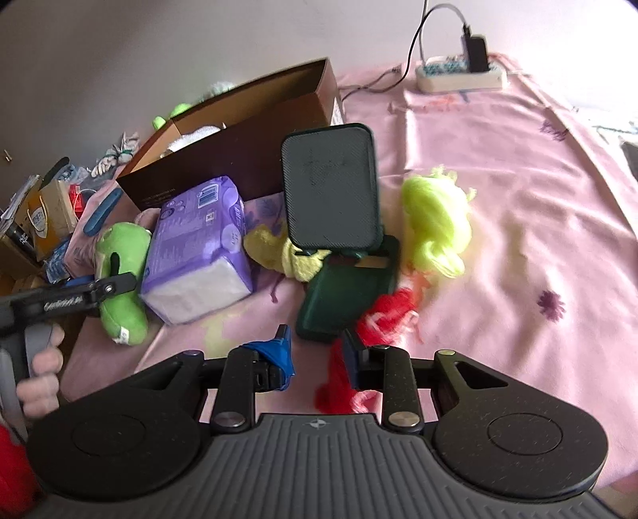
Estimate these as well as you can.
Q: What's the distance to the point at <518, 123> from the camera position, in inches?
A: 12.4
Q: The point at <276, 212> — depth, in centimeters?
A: 34.4
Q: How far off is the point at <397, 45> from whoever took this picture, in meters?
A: 0.548
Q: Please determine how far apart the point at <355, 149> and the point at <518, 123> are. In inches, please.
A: 12.3
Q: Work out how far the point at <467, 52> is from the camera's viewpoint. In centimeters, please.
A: 35.6
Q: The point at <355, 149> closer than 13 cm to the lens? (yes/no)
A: No.
